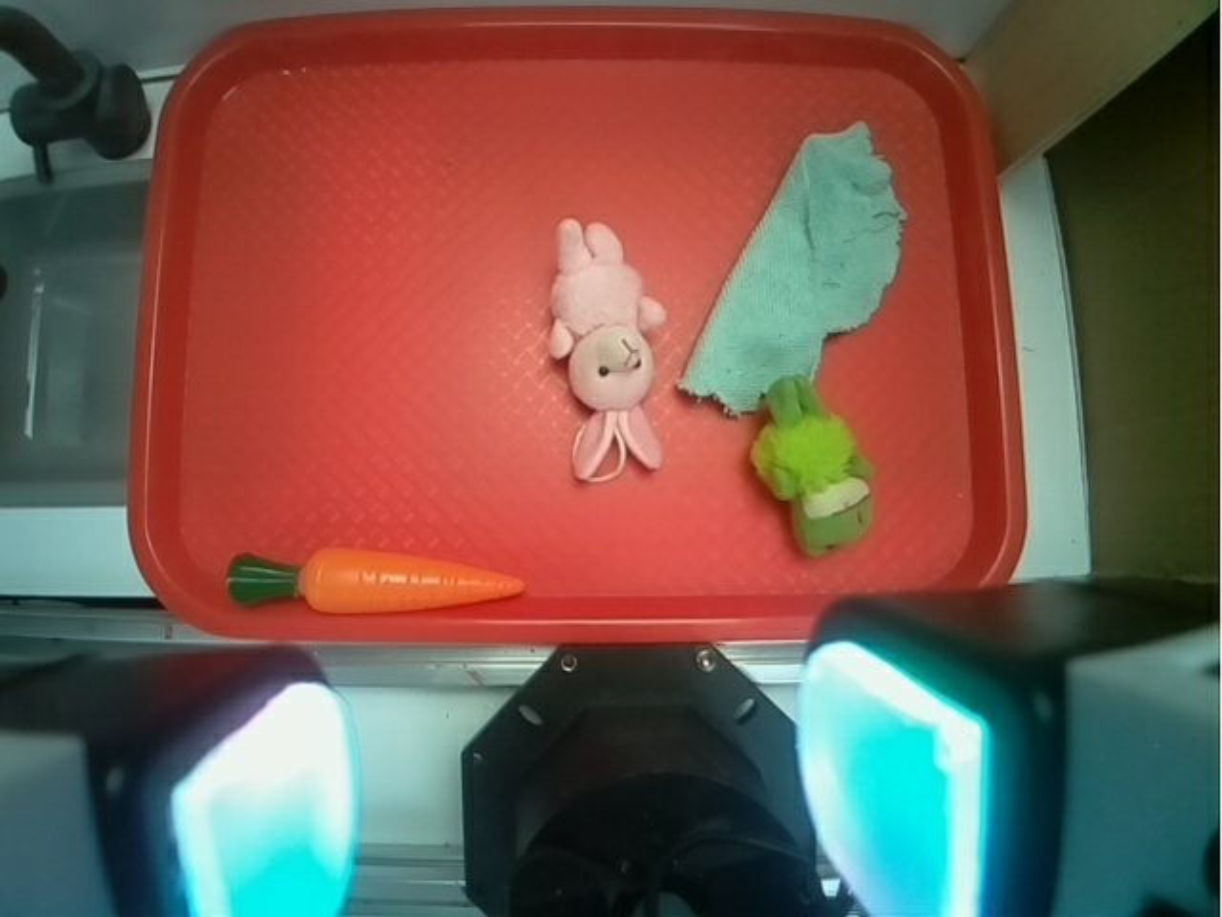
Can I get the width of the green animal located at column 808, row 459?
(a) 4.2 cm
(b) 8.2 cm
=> (a) 4.2 cm
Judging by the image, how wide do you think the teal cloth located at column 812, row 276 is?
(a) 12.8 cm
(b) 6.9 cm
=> (b) 6.9 cm
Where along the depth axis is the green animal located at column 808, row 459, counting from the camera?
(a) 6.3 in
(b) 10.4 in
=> (b) 10.4 in
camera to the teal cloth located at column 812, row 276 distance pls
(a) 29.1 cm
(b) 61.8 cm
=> (a) 29.1 cm
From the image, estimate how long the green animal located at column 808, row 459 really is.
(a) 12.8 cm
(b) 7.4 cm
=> (b) 7.4 cm
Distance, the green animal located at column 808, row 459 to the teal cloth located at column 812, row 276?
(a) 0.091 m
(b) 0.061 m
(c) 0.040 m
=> (a) 0.091 m
